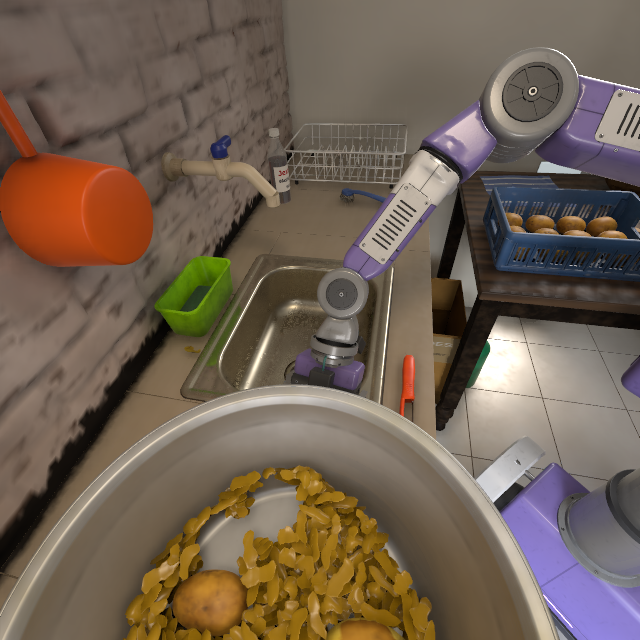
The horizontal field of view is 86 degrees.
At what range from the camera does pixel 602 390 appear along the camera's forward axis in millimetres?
1526

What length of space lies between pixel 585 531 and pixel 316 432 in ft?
2.52

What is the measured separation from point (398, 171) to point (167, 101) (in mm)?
888

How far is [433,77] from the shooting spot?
1.25m

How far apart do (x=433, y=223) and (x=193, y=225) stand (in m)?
1.21

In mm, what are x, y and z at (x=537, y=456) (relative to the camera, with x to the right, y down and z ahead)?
(637, 400, 996)

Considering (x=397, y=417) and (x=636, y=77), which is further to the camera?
(x=636, y=77)

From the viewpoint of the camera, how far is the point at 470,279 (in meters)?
1.82

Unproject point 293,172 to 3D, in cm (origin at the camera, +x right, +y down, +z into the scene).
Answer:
(-10.2, -56.6, 130.5)

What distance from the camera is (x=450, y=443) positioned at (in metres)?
1.39

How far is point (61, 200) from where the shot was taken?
40.1cm

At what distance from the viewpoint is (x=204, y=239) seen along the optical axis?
87.4cm

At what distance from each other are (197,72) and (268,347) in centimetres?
65.4

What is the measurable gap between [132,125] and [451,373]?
110.6 cm

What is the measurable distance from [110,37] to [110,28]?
12 mm

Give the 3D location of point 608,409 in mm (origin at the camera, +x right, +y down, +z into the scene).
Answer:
(1238, 384, 1460)

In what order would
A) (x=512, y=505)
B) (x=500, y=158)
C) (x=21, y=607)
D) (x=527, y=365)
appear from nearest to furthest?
1. (x=21, y=607)
2. (x=500, y=158)
3. (x=512, y=505)
4. (x=527, y=365)

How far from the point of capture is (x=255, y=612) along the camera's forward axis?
1.225ft

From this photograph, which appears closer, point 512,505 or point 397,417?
point 397,417

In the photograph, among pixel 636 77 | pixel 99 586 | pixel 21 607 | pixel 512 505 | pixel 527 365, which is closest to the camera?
pixel 21 607

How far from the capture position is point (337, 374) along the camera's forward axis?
0.47 meters

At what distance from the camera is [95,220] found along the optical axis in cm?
41.7

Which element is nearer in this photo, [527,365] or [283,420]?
[283,420]
